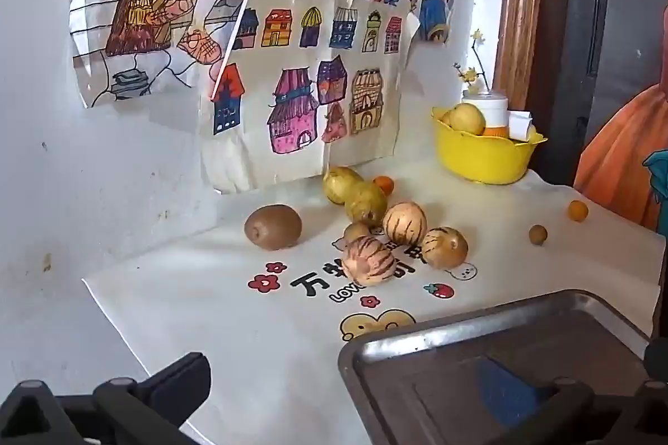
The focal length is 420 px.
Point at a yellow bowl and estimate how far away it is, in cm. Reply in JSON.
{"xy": [486, 159], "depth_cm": 63.7}
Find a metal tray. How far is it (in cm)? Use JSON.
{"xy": [411, 382], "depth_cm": 31.1}
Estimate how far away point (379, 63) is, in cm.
58.1
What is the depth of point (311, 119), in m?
0.53
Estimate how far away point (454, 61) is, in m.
0.72
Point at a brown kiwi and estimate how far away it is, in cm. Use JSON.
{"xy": [271, 228], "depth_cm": 43.9}
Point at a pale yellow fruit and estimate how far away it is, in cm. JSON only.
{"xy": [465, 116], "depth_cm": 60.7}
